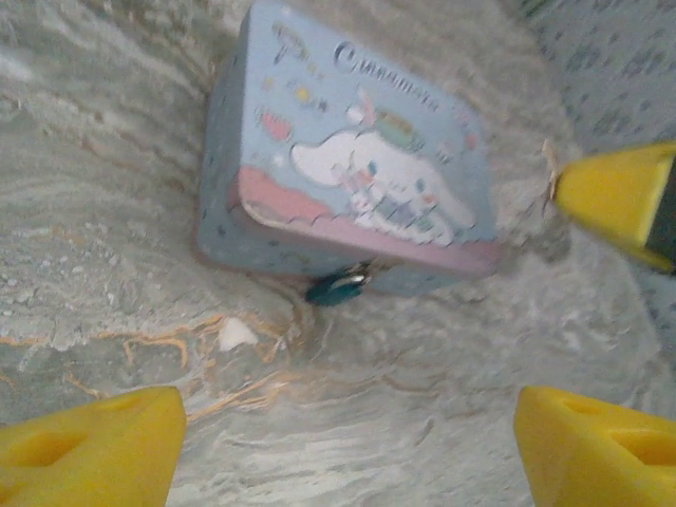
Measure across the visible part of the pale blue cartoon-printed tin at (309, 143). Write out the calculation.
True size ~ 18.3 cm
Endpoints: (207, 127), (488, 172)
Size in pixels = sqrt((488 - 207)**2 + (172 - 127)**2) = 285 px
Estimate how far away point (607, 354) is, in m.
0.464
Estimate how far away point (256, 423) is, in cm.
21.8
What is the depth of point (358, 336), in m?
0.274
